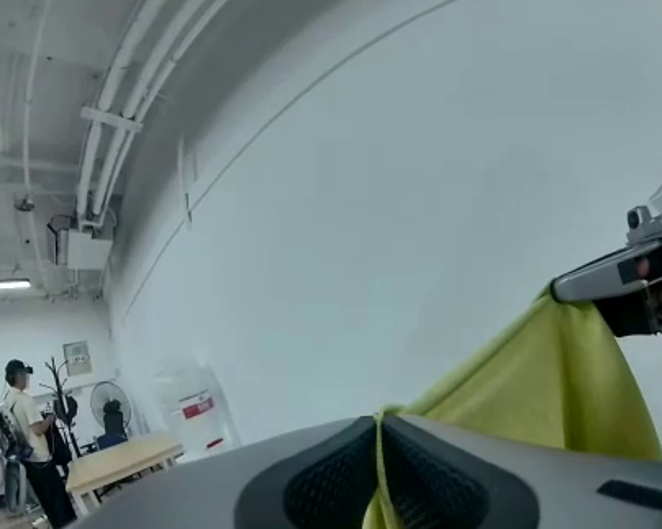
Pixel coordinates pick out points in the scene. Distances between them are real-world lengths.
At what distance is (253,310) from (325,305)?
384mm

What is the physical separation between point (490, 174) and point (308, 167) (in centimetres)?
57.7

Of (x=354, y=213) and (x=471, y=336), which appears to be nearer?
(x=471, y=336)

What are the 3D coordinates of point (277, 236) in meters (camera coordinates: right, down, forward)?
(-0.197, -0.104, 0.925)

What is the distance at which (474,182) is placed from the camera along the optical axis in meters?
0.523

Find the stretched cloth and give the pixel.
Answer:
(566, 382)

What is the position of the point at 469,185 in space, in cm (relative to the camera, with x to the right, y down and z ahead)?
(32.3, -19.8, 53.0)

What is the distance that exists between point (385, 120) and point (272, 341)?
854mm

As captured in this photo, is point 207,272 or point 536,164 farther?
point 207,272

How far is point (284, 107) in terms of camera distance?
954 millimetres

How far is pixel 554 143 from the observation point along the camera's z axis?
407 mm

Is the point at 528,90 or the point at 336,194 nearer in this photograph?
the point at 528,90

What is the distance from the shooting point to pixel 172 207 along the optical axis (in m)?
1.610

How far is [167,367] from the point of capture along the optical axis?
1.111m

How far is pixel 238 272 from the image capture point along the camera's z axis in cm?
107.4

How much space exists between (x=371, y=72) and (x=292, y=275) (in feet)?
2.421

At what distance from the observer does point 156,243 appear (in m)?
1.809

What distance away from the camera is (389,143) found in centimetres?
67.0
